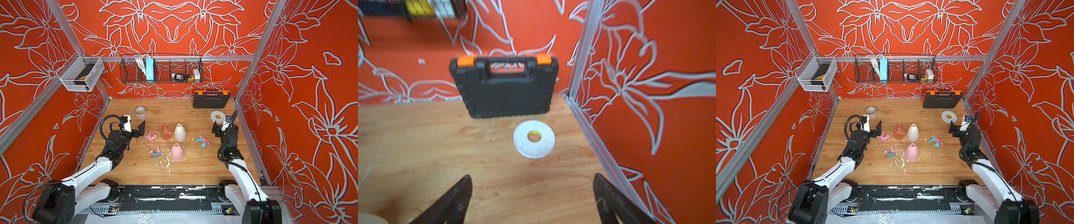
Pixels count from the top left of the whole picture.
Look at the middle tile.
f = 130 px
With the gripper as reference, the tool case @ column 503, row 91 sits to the left.
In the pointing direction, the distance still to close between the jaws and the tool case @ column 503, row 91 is 27.0 cm.
